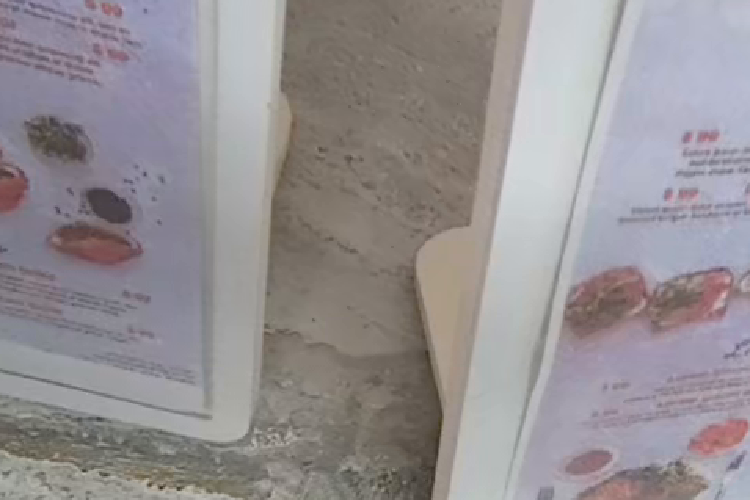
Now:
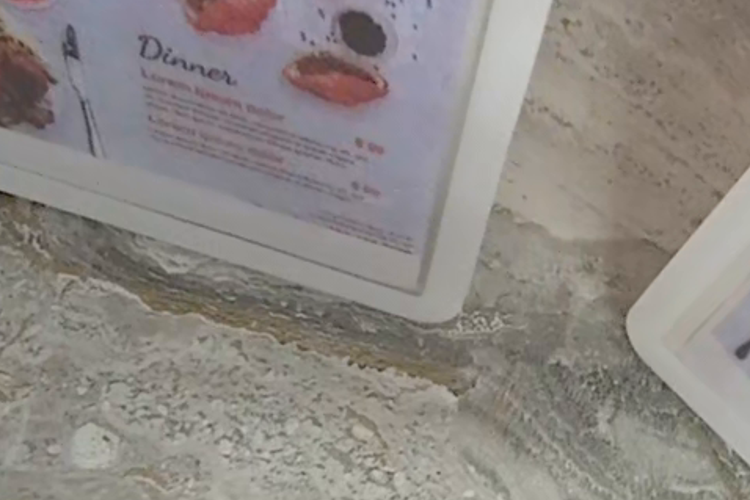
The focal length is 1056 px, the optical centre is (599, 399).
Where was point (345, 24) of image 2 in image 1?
[93, 199]
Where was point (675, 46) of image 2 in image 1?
[452, 173]
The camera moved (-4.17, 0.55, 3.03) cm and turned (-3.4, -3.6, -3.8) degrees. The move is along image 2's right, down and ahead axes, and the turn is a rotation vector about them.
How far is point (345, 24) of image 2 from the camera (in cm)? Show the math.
Match in image 1: (93, 199)
Lens distortion: small, but non-square pixels can throw off triangulation
Depth by eye ≈ 19.3 cm
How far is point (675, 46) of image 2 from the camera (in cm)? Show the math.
Match in image 1: (452, 173)
Lens distortion: small, but non-square pixels can throw off triangulation
Depth by eye ≈ 30.0 cm
